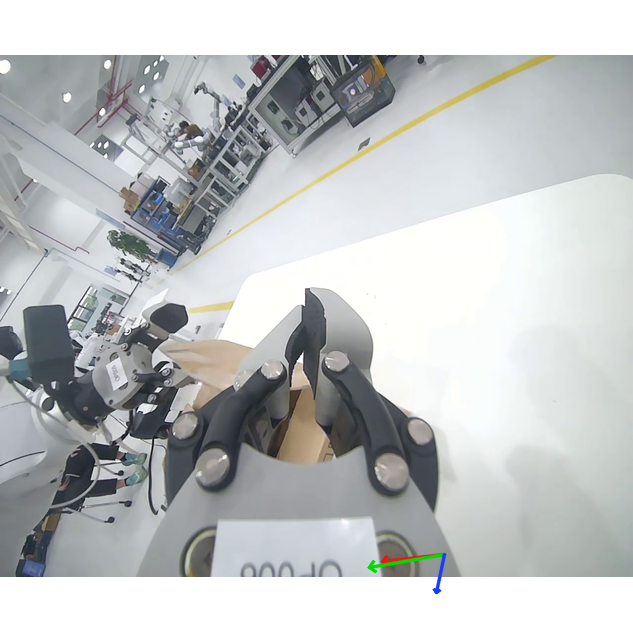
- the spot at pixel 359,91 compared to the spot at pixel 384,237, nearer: the spot at pixel 384,237
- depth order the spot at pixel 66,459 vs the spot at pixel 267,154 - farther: the spot at pixel 267,154
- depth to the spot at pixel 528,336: 26.4 cm
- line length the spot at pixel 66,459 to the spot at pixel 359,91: 324.9 cm
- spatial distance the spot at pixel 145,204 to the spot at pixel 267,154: 296.9 cm
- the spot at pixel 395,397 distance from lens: 34.0 cm
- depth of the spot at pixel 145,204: 516.5 cm
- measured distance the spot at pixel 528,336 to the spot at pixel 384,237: 32.8 cm
